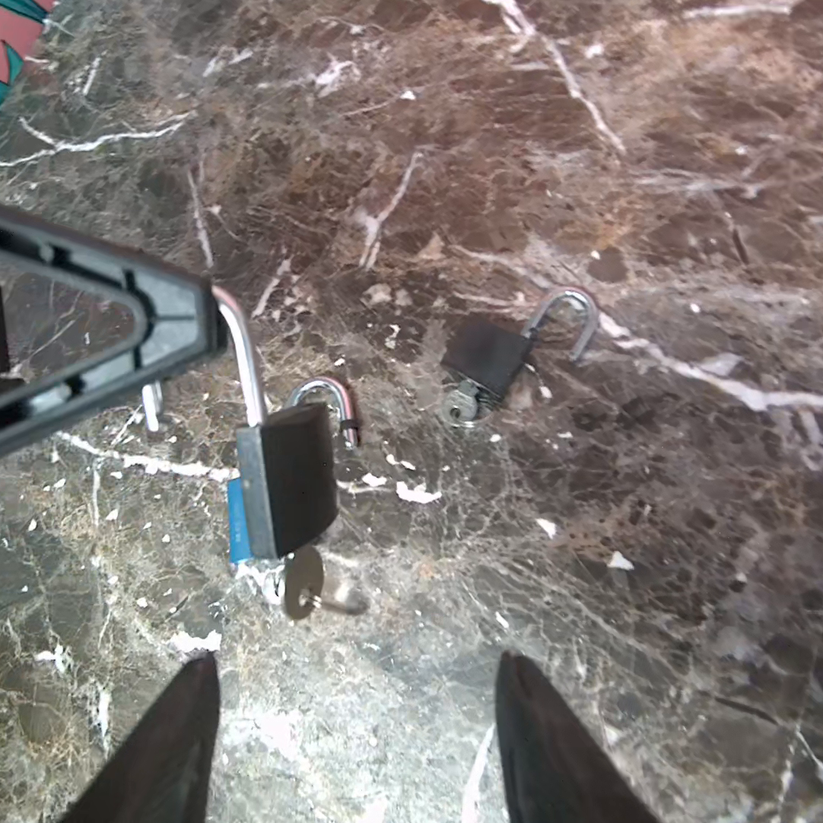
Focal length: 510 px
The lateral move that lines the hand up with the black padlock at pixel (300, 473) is 10 millimetres left.
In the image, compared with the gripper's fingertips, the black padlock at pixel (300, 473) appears higher.
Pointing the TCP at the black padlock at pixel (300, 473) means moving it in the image up.
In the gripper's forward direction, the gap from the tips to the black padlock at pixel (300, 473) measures 33 millimetres.
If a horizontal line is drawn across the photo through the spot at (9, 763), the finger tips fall above it.
